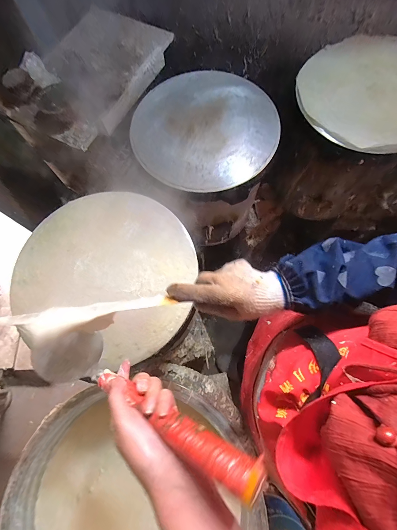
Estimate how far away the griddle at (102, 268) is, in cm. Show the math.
Edges: (11, 275), (197, 275)
True size ≈ 39.6 cm
Size in pixels = 197 − 11 = 186 px
Focal length ≈ 250 px
Distance from the camera = focal length × true size / size in pixels = 250 × 39.6 / 186 = 53.2 cm
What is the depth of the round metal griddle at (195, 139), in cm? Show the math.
Edges: (129, 132), (280, 132)
True size ≈ 41.3 cm
Size in pixels = 280 − 129 = 151 px
Distance from the camera = focal length × true size / size in pixels = 250 × 41.3 / 151 = 68.4 cm
